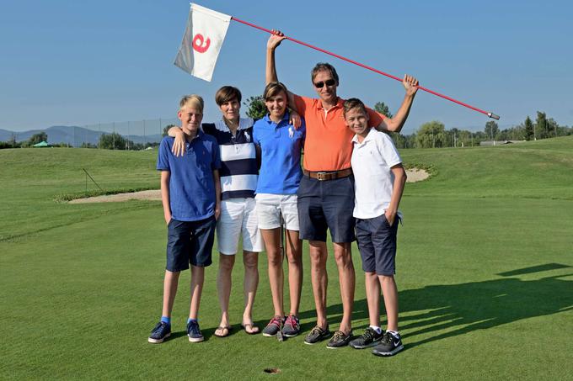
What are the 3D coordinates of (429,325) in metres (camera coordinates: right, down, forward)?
(1.19, 1.12, 4.93)

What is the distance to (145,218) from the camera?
40.4 ft

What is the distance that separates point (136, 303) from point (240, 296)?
1011mm

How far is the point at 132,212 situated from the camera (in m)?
13.7

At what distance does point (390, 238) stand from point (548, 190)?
1649 cm

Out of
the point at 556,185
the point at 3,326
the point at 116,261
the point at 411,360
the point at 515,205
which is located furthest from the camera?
the point at 556,185

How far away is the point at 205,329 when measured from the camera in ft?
16.0

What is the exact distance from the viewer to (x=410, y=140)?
256 feet

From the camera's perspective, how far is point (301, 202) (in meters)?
4.78

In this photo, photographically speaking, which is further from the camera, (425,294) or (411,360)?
(425,294)

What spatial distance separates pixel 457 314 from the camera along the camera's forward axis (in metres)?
5.23

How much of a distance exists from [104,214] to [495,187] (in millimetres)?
15106

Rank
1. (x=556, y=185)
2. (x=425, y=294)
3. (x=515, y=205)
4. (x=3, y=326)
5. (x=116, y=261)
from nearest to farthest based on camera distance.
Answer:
(x=3, y=326) < (x=425, y=294) < (x=116, y=261) < (x=515, y=205) < (x=556, y=185)

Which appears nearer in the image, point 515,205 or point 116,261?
point 116,261

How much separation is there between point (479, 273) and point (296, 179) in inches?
116

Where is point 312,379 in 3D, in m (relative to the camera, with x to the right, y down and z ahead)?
(0.16, 1.18, 3.69)

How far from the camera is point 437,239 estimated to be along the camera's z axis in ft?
29.1

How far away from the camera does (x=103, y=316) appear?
512 cm

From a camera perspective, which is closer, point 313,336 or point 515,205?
point 313,336

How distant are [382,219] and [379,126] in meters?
0.78

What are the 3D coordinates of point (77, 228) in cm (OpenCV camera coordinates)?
(-392, 71, 1109)

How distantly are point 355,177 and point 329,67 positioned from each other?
0.91 metres

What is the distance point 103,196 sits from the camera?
2098cm
